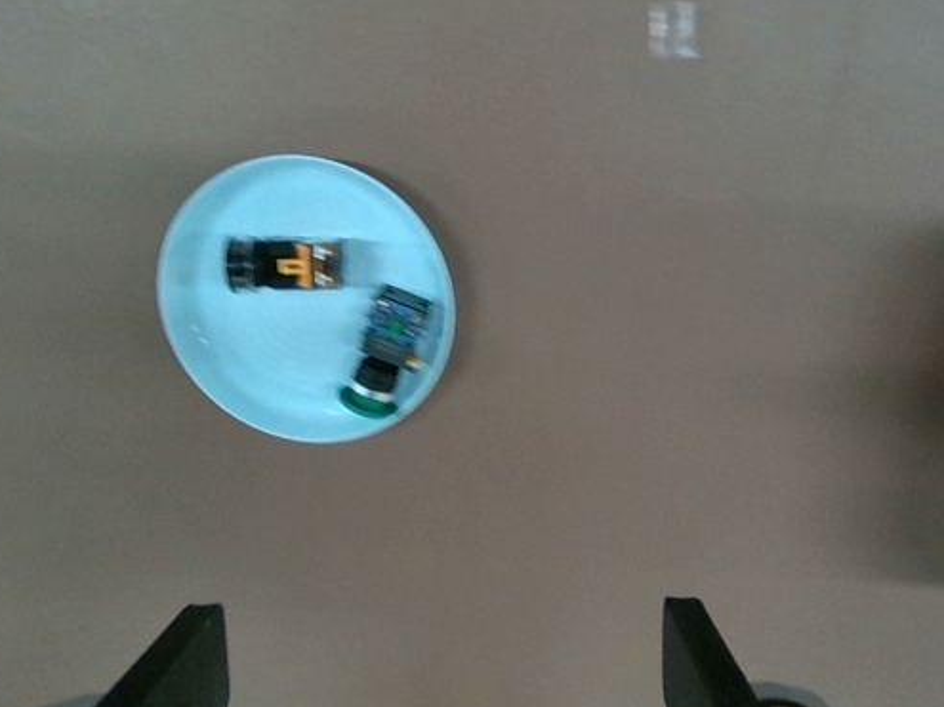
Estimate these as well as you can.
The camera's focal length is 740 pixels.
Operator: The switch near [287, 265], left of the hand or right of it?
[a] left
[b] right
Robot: a
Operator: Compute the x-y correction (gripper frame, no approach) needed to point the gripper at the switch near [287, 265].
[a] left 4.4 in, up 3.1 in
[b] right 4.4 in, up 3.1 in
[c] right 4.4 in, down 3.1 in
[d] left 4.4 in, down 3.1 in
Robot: a
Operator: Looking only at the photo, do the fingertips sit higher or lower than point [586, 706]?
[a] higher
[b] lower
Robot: a
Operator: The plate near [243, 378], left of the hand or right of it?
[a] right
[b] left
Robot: b
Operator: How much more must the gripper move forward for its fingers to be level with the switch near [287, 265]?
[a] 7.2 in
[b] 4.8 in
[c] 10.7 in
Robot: c
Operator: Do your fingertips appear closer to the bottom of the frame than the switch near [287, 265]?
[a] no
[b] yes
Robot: b
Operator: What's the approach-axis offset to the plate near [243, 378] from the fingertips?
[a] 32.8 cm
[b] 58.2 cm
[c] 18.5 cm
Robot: a
